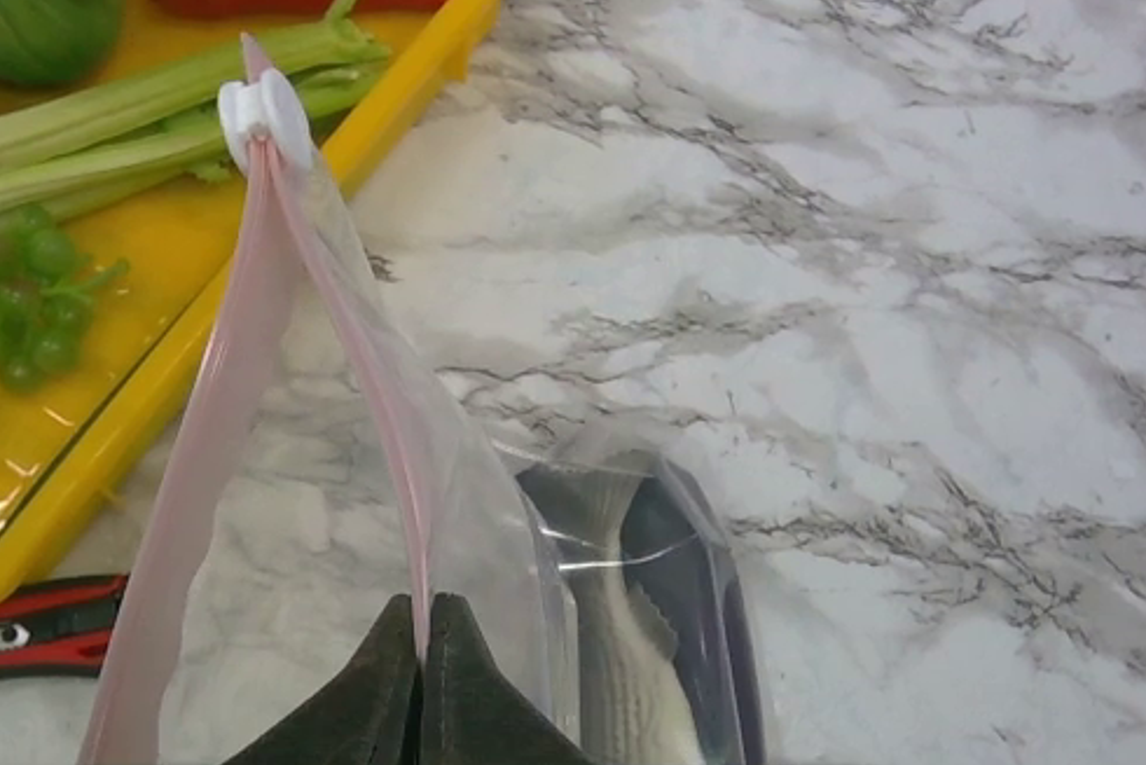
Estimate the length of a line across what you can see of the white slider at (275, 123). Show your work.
True span ~ 1.3 cm
Opposite edges: (227, 137), (304, 115)
Apparent span = sqrt((304 - 227)**2 + (137 - 115)**2) = 80 px
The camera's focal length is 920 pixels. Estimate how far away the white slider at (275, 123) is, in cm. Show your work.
Distance from the camera = focal length * true span / apparent span = 920 * 1.3 / 80 = 14.9 cm
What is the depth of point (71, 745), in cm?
35.8
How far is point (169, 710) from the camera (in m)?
0.363
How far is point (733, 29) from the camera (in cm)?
45.9
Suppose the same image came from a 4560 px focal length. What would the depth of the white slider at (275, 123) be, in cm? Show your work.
Distance from the camera = focal length * true span / apparent span = 4560 * 1.3 / 80 = 74.1 cm
